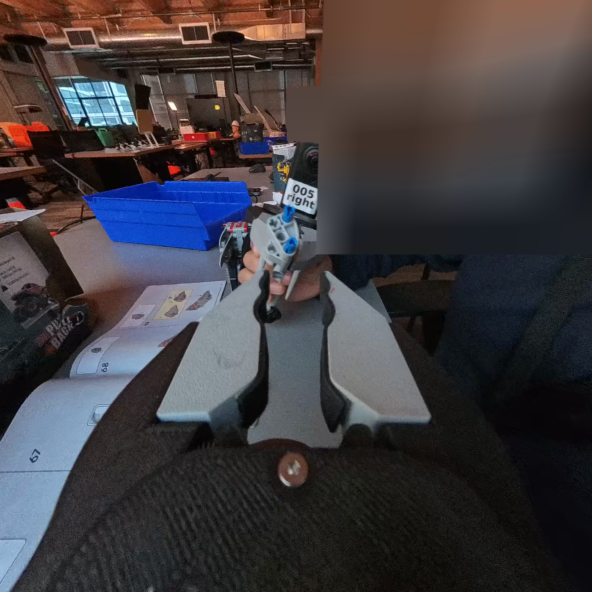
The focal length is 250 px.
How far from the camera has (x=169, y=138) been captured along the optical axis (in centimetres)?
343.9

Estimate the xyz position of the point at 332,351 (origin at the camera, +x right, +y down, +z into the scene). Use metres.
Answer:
(0.012, 0.018, 0.082)

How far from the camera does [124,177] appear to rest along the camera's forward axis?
10.623 ft

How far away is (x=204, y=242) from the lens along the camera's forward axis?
1.655 feet

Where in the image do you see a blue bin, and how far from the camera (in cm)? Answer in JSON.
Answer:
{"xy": [169, 215], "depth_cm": 48.4}

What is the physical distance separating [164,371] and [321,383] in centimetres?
4.8

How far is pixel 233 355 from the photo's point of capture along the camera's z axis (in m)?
0.080

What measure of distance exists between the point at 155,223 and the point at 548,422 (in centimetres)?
62.0

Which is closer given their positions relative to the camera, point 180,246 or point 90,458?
point 90,458

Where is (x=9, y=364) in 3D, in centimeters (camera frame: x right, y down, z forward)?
(-25.5, 6.1, 22.1)

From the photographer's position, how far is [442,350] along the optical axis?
12.06 inches

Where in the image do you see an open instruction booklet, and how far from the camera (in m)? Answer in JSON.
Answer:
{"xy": [166, 307], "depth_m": 0.357}

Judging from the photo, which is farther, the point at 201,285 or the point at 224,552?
the point at 201,285

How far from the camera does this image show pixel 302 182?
0.266m

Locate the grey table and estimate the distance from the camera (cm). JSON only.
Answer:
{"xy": [128, 256], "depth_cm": 51.6}

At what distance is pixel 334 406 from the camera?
0.072 m

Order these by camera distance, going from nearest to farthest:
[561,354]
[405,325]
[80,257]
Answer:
[561,354], [80,257], [405,325]

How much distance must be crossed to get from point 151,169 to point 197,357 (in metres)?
4.305

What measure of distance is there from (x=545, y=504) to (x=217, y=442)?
8.91 inches

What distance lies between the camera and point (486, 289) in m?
0.233
